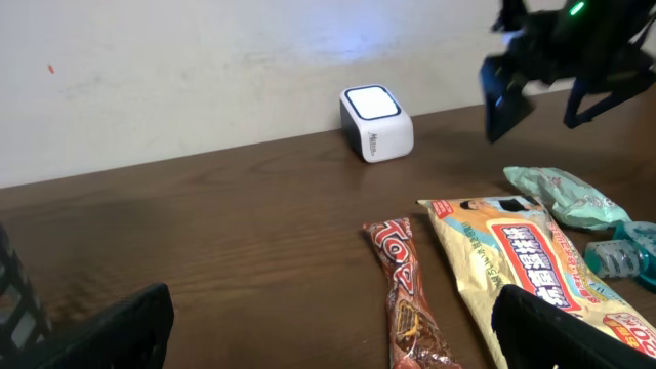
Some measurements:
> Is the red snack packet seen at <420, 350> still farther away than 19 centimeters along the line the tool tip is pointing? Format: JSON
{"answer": false}
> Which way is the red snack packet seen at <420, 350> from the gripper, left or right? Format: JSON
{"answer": "right"}
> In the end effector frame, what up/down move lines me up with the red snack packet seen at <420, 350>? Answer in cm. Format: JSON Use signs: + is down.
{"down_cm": 13.6}
